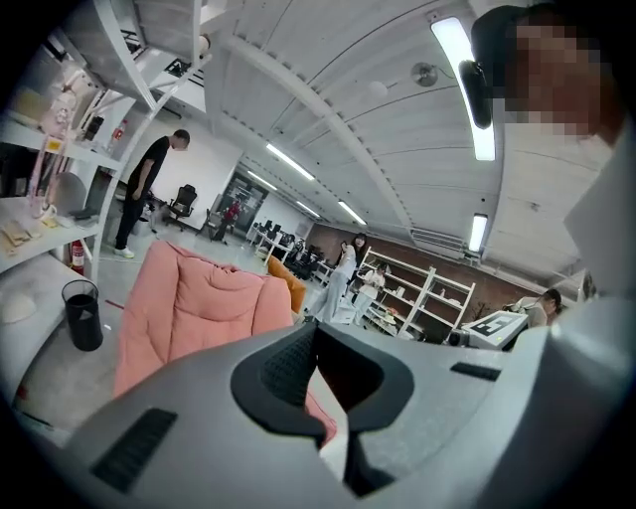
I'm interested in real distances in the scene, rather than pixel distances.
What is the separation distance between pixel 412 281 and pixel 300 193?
14.602 feet

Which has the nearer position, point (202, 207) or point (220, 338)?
point (220, 338)

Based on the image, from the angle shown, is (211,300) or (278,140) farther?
(278,140)

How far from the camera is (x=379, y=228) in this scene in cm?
485.5

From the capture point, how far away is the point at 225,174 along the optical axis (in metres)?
3.595

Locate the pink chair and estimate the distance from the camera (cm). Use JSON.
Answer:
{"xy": [189, 308], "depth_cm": 43.8}

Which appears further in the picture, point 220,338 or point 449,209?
point 449,209

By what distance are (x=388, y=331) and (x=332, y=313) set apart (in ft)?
6.898

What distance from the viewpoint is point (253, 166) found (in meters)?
4.157

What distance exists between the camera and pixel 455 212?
2.179m

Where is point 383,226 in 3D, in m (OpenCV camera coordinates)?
(2.085, -0.835, 4.547)

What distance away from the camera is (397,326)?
3.321m

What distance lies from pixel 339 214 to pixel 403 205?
7.968 ft

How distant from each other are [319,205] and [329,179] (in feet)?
5.236

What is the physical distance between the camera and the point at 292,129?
2335mm

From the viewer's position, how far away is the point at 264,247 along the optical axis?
4.731m

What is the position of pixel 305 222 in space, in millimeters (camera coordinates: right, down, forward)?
(-443, -1057, 5197)

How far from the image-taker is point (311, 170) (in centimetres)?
362.0
